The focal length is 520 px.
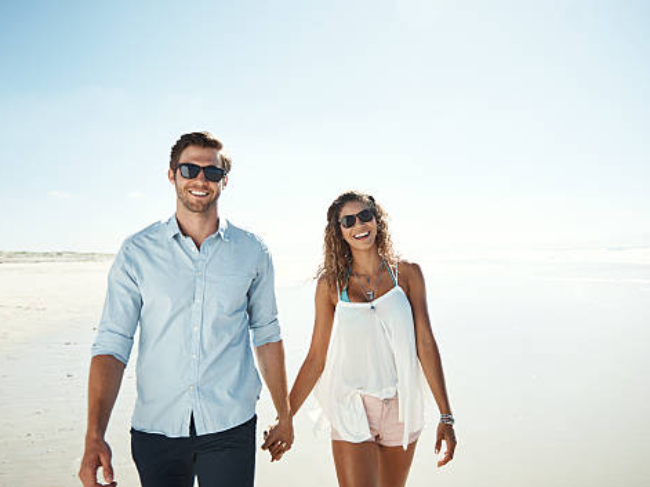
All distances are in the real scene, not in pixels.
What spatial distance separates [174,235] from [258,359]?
83 centimetres

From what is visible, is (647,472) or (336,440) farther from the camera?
(647,472)

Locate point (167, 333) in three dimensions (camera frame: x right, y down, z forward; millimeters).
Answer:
(-735, 421, 2430)

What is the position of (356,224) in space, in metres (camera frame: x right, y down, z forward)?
(0.22, -0.13, 3.48)

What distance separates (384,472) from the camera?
3.18 metres

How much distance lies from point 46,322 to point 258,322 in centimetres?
1023

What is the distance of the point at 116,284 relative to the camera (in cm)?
247

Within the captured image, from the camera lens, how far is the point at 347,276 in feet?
11.5

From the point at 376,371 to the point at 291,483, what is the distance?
165cm

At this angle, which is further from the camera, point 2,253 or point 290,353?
point 2,253

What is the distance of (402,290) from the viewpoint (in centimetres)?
335

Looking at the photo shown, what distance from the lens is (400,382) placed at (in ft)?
10.5

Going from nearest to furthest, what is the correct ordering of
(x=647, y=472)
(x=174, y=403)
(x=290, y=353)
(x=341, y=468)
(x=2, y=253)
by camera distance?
1. (x=174, y=403)
2. (x=341, y=468)
3. (x=647, y=472)
4. (x=290, y=353)
5. (x=2, y=253)

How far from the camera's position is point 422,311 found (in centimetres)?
336

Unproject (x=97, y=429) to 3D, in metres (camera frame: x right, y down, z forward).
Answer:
(-0.96, 0.79, 2.20)

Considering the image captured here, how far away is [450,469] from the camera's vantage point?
4.39 m

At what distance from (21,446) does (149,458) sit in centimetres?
329

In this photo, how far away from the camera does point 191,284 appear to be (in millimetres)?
2468

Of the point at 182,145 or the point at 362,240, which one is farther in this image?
the point at 362,240

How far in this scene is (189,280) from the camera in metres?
2.47

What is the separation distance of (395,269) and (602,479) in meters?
2.54

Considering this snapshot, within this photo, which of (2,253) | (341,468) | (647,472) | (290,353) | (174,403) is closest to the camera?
(174,403)

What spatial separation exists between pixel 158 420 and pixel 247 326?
60 cm
